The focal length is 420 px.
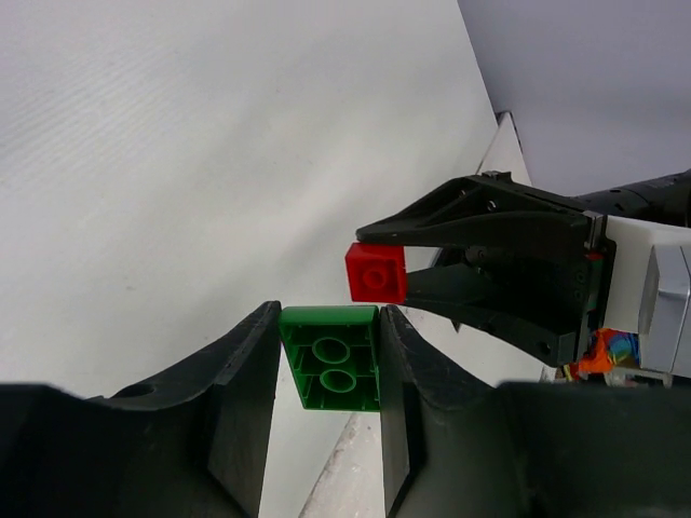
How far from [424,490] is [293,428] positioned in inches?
13.33

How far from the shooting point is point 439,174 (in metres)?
0.565

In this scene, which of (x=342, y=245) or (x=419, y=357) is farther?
(x=342, y=245)

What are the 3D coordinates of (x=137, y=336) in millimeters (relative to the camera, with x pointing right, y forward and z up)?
(-134, 277, -47)

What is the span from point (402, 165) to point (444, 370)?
437mm

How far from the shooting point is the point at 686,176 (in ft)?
0.859

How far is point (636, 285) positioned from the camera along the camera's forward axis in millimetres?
195

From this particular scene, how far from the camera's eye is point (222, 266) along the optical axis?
32.3cm

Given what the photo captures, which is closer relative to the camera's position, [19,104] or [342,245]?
[19,104]

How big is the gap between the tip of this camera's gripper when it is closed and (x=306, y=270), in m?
0.240

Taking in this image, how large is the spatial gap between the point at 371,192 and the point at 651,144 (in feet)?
1.721

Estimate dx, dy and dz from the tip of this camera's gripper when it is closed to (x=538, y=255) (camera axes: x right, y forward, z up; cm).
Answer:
(10.1, 5.5, 2.2)

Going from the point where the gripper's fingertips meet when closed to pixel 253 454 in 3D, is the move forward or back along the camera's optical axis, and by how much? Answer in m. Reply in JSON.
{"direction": "back", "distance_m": 0.045}

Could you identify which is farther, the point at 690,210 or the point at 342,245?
the point at 342,245

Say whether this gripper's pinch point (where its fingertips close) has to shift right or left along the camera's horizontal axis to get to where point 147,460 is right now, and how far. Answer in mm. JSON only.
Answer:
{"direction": "left", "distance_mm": 20}

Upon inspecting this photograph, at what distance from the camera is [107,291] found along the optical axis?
0.860 ft

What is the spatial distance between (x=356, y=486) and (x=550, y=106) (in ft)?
2.151

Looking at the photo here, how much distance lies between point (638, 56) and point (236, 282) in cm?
64.5

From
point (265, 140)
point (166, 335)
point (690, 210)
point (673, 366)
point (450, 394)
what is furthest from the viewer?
point (265, 140)

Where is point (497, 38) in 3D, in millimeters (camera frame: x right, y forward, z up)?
(246, 659, 359)

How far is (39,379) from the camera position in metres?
0.236

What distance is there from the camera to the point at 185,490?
6.6cm

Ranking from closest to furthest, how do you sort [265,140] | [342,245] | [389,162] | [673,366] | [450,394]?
[450,394]
[673,366]
[265,140]
[342,245]
[389,162]

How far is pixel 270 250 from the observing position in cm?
35.7

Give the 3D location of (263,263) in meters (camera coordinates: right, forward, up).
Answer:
(-0.064, 0.352, 0.001)

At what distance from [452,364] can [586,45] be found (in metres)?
0.707

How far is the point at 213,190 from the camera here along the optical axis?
31.5 centimetres
